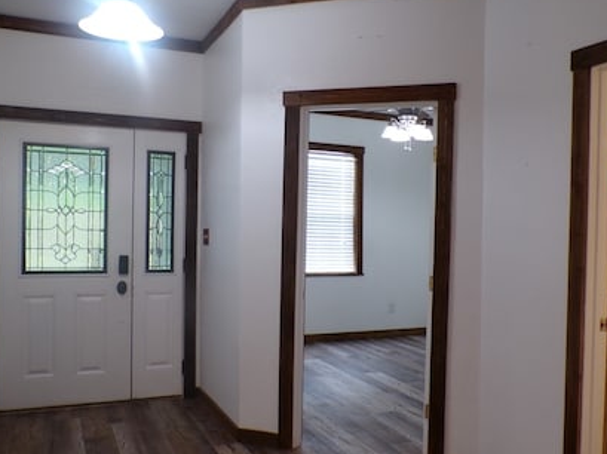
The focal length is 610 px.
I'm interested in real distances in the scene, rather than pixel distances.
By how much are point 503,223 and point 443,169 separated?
1.53 ft

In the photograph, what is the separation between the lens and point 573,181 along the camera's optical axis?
2717 millimetres

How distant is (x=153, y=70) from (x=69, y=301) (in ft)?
6.16

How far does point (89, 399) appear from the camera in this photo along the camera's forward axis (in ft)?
15.6

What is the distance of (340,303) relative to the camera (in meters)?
7.18

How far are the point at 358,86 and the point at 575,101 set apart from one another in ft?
4.28

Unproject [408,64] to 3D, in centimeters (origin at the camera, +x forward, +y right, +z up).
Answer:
(350, 61, 94)

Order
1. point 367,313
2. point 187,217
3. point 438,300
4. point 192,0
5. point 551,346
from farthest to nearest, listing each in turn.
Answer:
point 367,313 → point 187,217 → point 192,0 → point 438,300 → point 551,346

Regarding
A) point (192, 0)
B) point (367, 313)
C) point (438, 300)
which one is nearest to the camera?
point (438, 300)

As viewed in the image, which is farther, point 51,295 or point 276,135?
point 51,295

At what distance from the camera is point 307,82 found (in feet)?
12.3

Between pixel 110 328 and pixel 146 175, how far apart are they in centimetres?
120

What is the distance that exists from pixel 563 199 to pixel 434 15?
1.34 m

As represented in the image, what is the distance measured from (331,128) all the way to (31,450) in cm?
453

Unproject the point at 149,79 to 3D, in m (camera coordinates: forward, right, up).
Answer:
(4.89, -1.18, 1.14)

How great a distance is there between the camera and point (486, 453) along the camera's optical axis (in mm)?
3237

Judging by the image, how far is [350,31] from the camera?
12.0 feet

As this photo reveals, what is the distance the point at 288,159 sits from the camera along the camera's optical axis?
379cm

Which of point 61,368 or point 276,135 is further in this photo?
point 61,368

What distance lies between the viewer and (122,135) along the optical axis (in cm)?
483

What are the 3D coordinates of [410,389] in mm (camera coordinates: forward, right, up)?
(5151, 921, -1398)

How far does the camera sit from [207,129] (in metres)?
4.84
